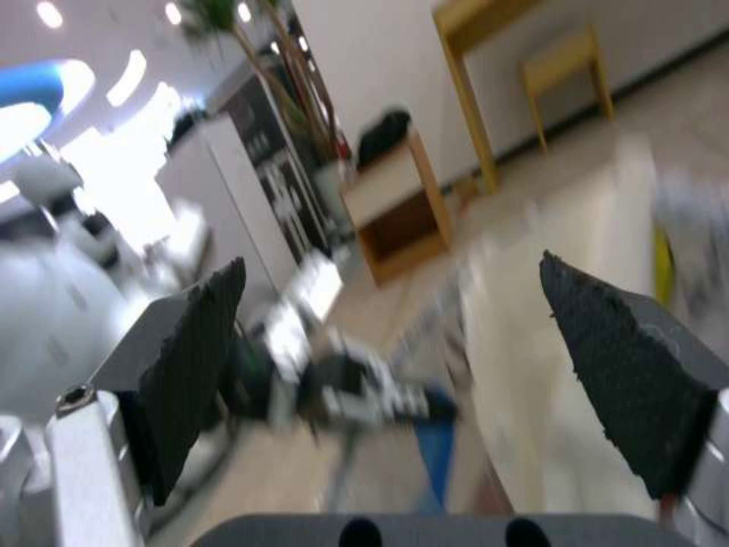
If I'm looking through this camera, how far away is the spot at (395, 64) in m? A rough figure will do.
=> 2.3 meters
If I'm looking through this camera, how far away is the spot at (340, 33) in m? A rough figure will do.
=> 2.4 meters
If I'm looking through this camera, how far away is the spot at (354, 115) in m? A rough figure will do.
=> 2.5 meters
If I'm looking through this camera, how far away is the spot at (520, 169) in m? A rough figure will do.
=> 2.1 meters
